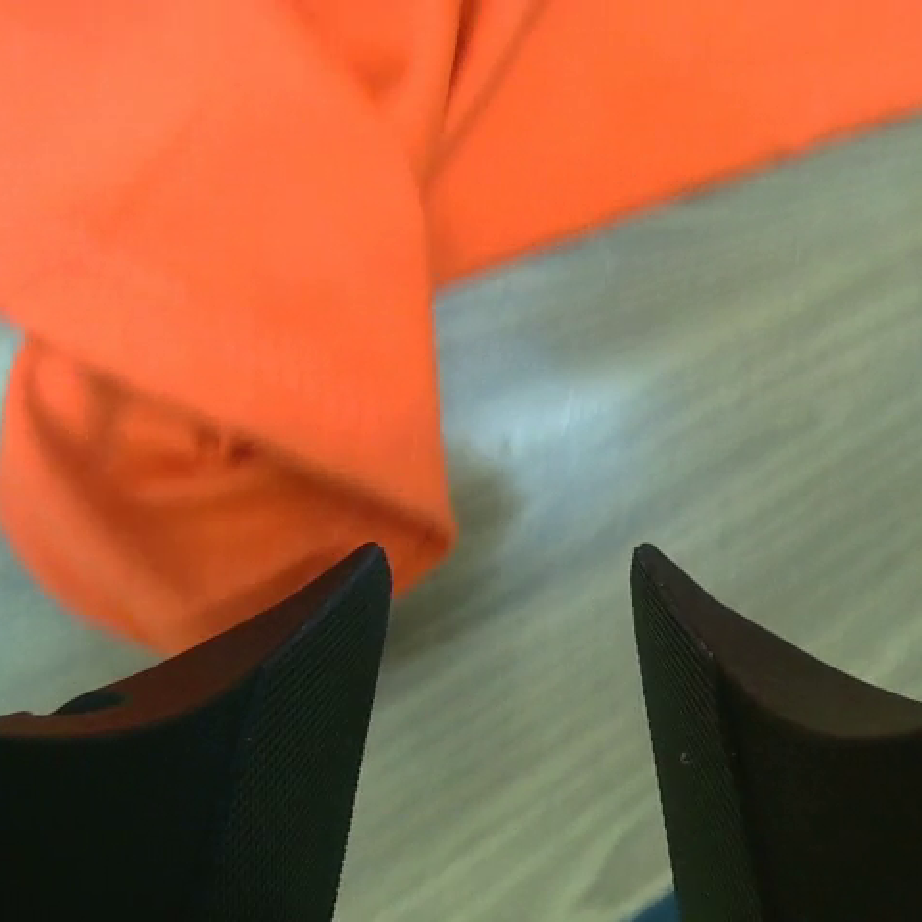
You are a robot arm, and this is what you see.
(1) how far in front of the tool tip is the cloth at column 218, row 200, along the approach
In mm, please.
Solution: It's 53 mm.
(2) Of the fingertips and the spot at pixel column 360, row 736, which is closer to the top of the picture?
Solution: The fingertips are closer to the top edge than the spot at pixel column 360, row 736.
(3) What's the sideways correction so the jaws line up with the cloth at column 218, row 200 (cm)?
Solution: Just about 5.7 cm left.
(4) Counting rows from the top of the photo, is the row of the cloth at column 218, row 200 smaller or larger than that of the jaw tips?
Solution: The row number is smaller for the cloth at column 218, row 200.
